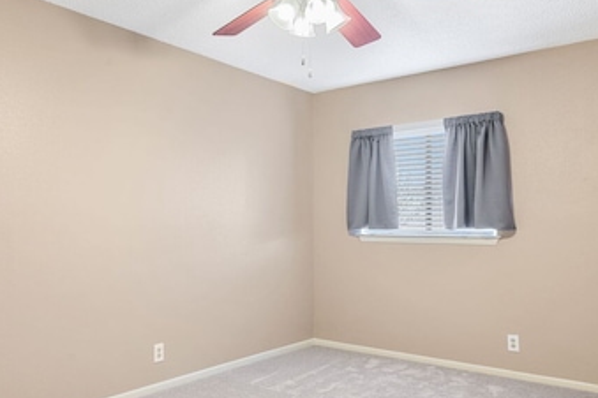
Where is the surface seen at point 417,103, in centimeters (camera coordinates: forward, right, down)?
(450, 98, -80)

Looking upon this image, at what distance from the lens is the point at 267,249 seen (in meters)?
4.58

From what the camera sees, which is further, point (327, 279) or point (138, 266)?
point (327, 279)

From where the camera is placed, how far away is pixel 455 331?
4204 mm

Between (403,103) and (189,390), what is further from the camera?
(403,103)

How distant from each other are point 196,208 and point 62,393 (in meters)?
1.54

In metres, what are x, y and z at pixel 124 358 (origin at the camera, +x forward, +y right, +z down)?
(3.41, -1.15, 1.05)

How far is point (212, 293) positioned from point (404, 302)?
1628 millimetres

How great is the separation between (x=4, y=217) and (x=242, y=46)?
1.96m

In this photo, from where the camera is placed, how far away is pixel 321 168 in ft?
16.6

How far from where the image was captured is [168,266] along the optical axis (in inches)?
147

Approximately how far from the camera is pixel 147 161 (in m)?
3.62

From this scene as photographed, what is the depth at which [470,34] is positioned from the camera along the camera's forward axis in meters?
3.60

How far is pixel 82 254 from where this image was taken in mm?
3213

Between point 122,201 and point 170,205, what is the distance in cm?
39

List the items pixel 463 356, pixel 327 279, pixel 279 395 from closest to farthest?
pixel 279 395 < pixel 463 356 < pixel 327 279

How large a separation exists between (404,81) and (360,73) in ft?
1.33

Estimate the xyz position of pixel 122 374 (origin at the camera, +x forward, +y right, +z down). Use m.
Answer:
(3.39, -1.15, 1.15)

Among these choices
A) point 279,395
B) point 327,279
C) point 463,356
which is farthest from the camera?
point 327,279

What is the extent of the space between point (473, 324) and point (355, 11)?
272 cm

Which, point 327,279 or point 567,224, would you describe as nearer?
point 567,224

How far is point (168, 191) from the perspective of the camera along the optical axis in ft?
12.3

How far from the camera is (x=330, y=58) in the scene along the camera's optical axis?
4.09m
